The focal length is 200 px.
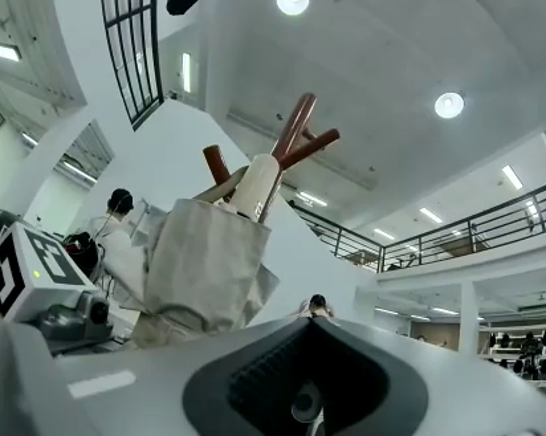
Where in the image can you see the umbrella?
[207, 260]

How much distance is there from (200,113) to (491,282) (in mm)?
5201

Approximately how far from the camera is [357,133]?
430.0cm

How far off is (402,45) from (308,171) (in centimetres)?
407.6

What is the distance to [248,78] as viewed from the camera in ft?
14.199

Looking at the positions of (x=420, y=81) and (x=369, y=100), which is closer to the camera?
(x=420, y=81)

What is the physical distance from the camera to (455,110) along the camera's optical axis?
2123 mm

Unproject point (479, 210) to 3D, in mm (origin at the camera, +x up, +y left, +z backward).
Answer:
(259, -5814, -3869)

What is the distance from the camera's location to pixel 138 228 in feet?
6.402

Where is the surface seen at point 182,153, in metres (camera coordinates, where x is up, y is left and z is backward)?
(0.837, 1.204, -2.540)

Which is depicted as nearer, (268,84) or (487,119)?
(487,119)

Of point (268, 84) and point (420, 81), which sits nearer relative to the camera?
point (420, 81)

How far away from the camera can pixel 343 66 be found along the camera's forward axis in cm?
327.3

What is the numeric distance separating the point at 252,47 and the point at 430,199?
5.941 meters

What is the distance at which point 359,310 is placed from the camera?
454.7 cm

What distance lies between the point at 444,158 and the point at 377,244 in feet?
8.891

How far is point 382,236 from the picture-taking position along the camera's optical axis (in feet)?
22.142

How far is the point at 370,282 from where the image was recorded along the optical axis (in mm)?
4147
